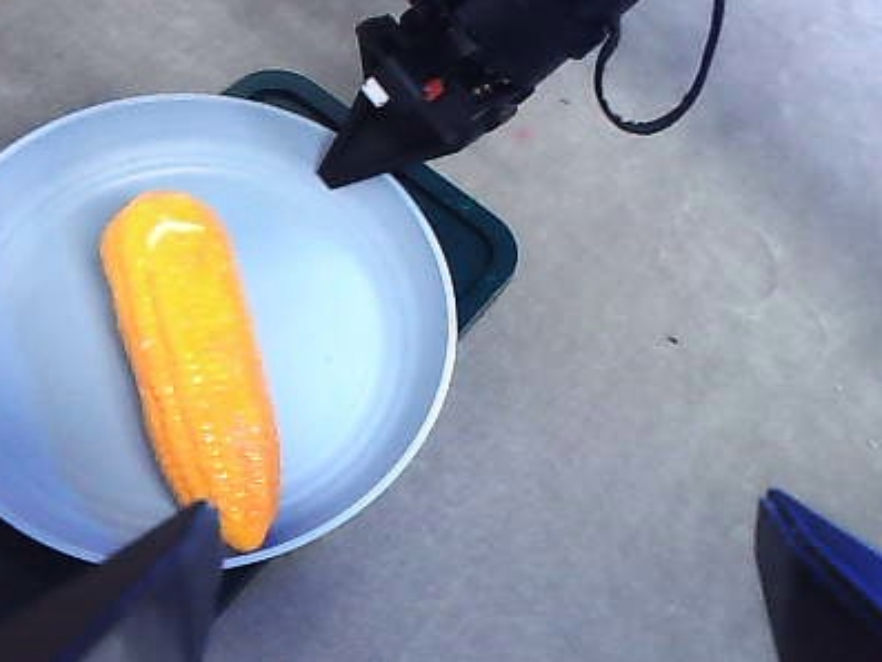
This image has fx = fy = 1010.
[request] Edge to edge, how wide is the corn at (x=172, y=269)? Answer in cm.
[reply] 4.6 cm.
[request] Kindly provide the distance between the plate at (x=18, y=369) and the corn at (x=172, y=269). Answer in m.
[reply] 0.069 m.
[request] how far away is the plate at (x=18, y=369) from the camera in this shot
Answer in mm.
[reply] 390 mm.
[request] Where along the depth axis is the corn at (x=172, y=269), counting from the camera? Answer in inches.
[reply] 15.6 in.
